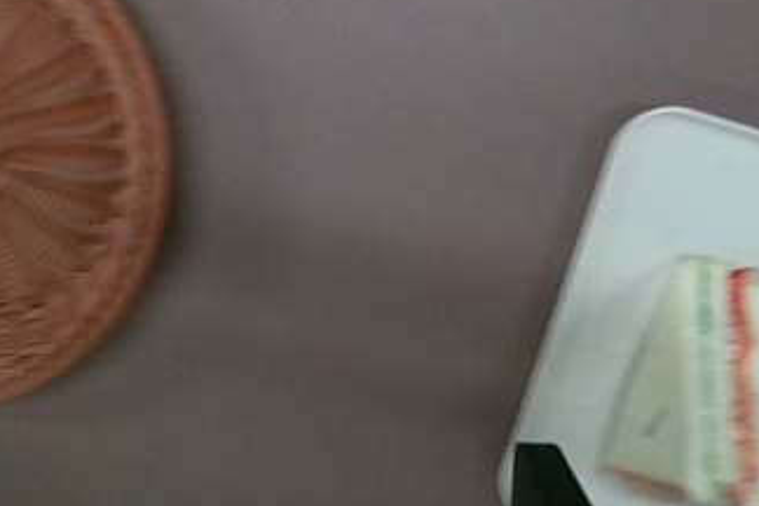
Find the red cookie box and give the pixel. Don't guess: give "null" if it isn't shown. null
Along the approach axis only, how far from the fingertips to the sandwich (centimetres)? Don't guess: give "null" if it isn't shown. About 33.8 centimetres.
